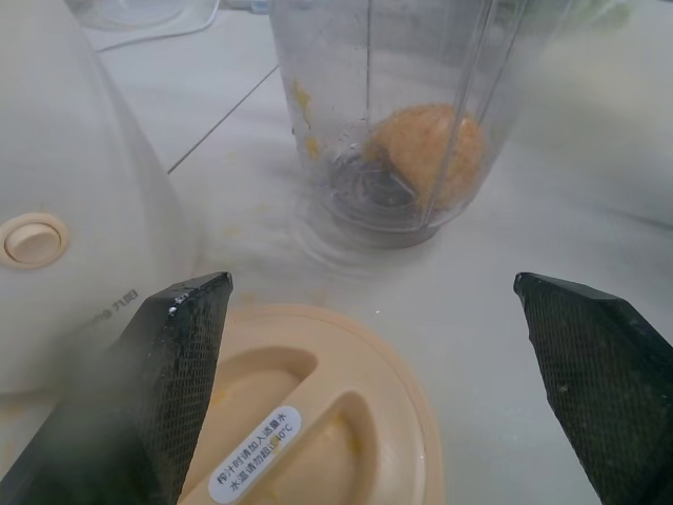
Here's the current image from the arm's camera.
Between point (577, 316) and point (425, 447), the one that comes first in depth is point (577, 316).
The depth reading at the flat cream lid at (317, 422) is 15.3 cm.
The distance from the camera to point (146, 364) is 6.0 cm.
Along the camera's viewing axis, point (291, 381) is 17.1 cm out.
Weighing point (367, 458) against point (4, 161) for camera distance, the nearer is point (4, 161).
